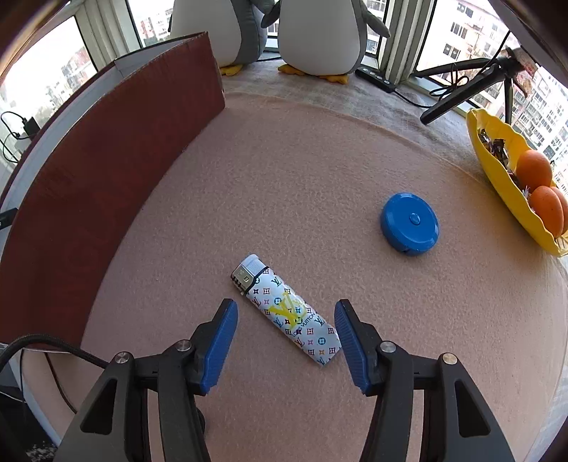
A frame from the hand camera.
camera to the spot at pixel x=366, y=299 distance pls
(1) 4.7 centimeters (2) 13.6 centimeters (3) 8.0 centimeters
2
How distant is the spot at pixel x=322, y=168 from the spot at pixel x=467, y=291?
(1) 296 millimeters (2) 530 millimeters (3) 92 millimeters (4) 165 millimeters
4
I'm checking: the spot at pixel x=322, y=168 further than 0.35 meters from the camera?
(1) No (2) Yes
1
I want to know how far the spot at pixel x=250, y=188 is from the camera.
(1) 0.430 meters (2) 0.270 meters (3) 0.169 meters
3
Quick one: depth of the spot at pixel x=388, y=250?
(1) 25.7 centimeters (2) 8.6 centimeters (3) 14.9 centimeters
3
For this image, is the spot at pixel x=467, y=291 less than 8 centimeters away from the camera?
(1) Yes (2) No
2
